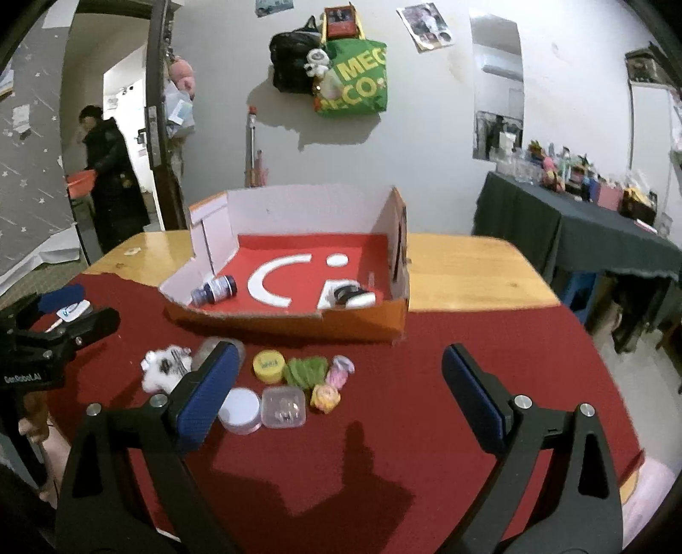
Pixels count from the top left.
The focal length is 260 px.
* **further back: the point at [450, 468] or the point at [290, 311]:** the point at [290, 311]
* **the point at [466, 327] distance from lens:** 10.0 in
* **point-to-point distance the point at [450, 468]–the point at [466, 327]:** 6.3 in
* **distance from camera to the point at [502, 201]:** 36.1 in
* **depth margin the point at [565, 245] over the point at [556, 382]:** 16.7 in
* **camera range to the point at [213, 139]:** 42.7 in
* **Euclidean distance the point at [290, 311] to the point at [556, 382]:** 11.2 in
